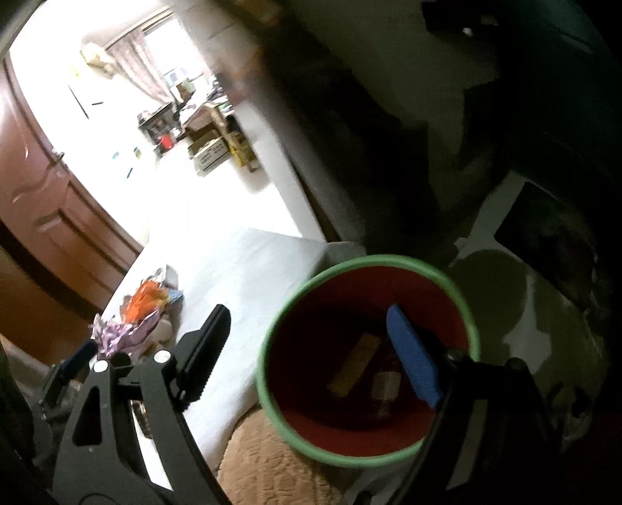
<question>Is the white table near (x=241, y=279) more distant from the camera than 800 mm?
1. Yes 2. No</question>
<answer>2. No</answer>
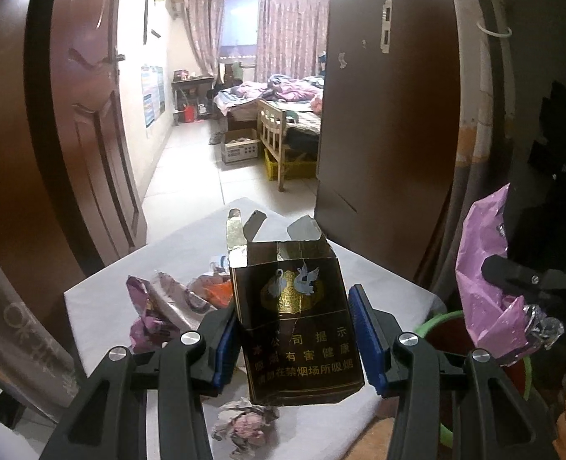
<question>Is the crumpled paper ball near (x=246, y=430) more distant from the camera than 400 mm?
1. No 2. Yes</question>
<answer>1. No</answer>
